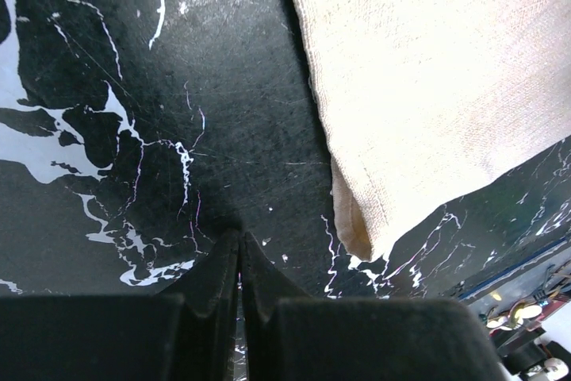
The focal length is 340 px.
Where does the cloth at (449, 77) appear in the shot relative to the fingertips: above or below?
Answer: above
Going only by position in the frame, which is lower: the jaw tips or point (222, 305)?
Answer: point (222, 305)
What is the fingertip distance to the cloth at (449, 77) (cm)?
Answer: roughly 10.5 cm
